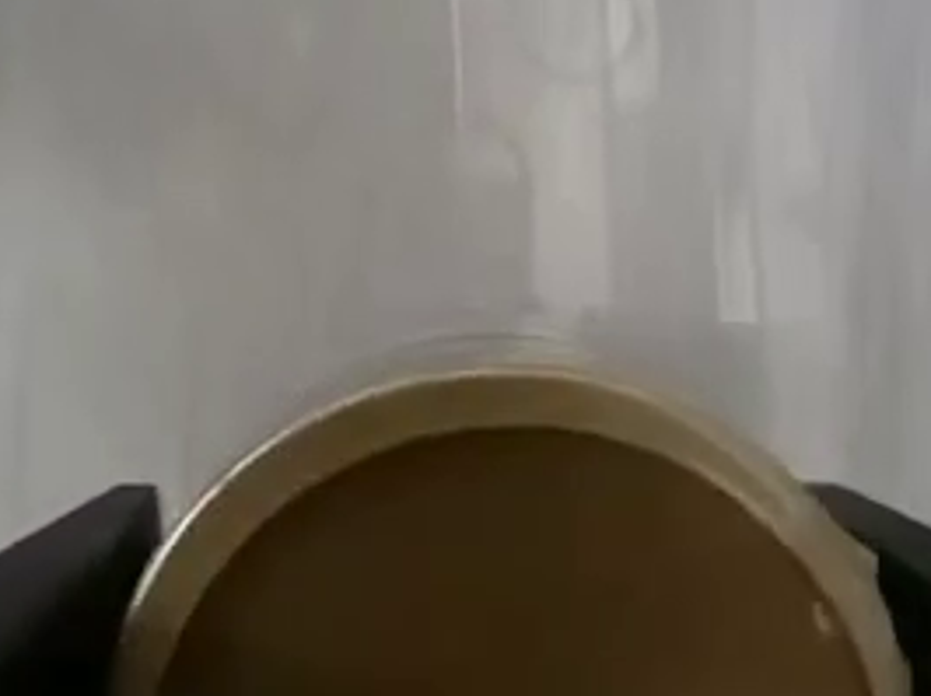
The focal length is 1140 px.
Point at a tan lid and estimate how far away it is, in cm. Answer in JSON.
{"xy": [505, 669], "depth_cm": 8.3}
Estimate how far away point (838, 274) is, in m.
0.19
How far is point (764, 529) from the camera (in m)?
0.08
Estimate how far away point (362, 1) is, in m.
0.19
